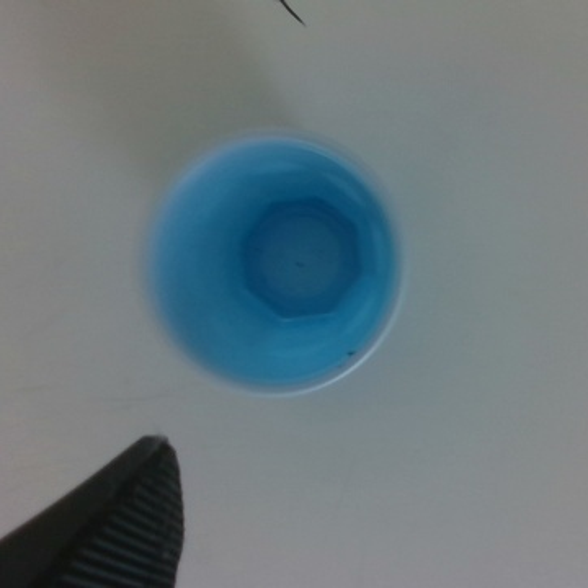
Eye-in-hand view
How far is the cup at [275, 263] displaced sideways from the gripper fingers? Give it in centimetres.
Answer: 3.9 cm to the left
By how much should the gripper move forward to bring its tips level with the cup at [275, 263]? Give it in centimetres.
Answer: 16.2 cm
